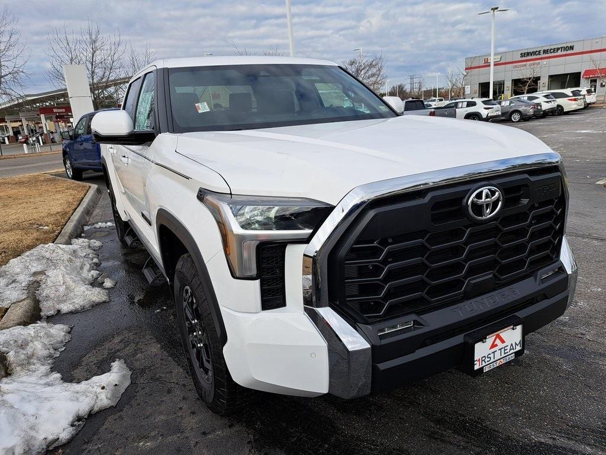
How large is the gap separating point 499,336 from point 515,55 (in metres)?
64.1

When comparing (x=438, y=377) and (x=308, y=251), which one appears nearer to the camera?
(x=308, y=251)

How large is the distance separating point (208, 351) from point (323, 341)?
0.85m

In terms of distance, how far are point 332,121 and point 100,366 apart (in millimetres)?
2354

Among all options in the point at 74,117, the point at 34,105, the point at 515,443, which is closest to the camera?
the point at 515,443

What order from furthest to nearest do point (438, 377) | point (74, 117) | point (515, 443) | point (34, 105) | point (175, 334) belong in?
point (34, 105)
point (74, 117)
point (175, 334)
point (438, 377)
point (515, 443)

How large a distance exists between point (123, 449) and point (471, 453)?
173cm

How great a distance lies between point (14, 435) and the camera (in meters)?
2.33

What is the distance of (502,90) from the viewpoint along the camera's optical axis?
5897 centimetres

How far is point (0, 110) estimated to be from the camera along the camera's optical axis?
51.0m

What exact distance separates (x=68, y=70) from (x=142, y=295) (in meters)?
25.1

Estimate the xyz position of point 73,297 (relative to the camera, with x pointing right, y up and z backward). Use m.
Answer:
(-2.19, -0.67, -4.36)

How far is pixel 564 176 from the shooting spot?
2.30m

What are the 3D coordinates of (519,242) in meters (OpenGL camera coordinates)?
(1.03, -0.07, -2.17)

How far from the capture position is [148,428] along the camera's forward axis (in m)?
2.49

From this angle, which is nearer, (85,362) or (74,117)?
(85,362)

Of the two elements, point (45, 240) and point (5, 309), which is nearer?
point (5, 309)

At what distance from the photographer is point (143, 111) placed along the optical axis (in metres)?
3.85

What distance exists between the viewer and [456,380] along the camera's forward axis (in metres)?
2.74

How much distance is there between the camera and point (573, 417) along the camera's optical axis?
2352 mm

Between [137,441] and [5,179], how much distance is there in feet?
47.1

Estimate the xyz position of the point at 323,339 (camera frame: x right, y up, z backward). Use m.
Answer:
(0.08, -0.44, -1.80)

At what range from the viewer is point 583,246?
16.2ft
